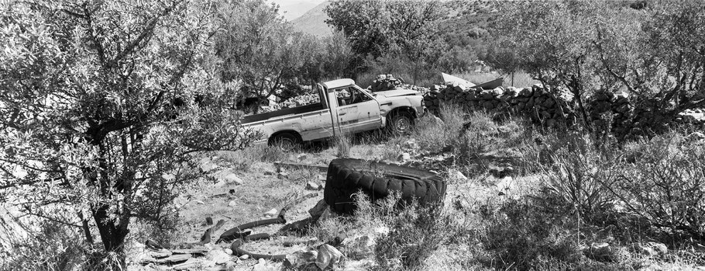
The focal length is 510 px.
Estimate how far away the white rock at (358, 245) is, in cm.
517.2
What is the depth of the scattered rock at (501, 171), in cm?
803.9
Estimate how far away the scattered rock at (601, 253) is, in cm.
456.2
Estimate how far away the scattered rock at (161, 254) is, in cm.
536.3
